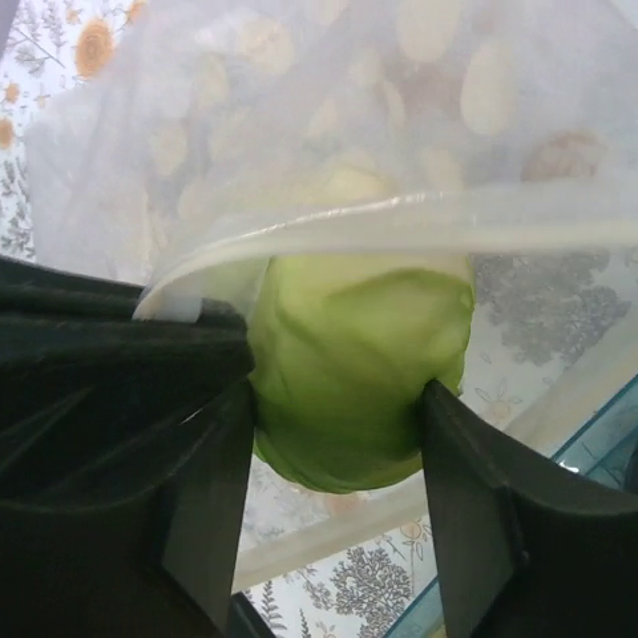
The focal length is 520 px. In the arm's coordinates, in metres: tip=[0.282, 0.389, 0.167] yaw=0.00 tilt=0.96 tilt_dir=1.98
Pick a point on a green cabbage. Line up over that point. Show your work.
Green cabbage: pixel (356, 366)
Where the gripper would land: (338, 391)
Gap right in the image ≈ 0.018 m
Gap up in the image ≈ 0.010 m
Image right, in the arm's axes = (cos(yaw), sin(yaw)) = (cos(0.00), sin(0.00)) = (1.000, 0.000)
Image up, in the arm's axes = (-sin(yaw), cos(yaw)) = (0.000, 1.000)
Move = gap right × image right + gap up × image up = 0.018 × (1.000, 0.000) + 0.010 × (0.000, 1.000) = (0.018, 0.010) m
Goal = tip + move = (0.282, 0.389) + (0.018, 0.010) = (0.300, 0.399) m
Distance to move = √(0.018² + 0.010²) = 0.021 m
Lined up to begin with (within 0.02 m)? 0.021 ≥ 0.02, so no
